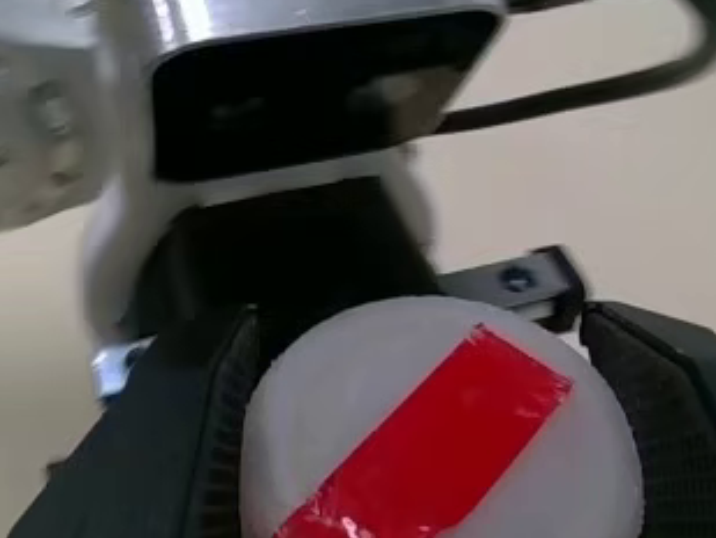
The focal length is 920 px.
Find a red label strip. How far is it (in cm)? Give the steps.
Position in the image: (453, 437)
Opposite edges: (353, 455), (449, 528)
Size in the image = √((449 − 353)² + (528 − 455)²) = 121 px
Actual size ≈ 1.0 cm
Distance = focal length × actual size / size in the image = 920 × 1.0 / 121 = 7.6 cm
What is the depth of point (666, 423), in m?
0.08
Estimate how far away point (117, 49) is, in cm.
10.7
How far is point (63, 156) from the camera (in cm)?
19.8
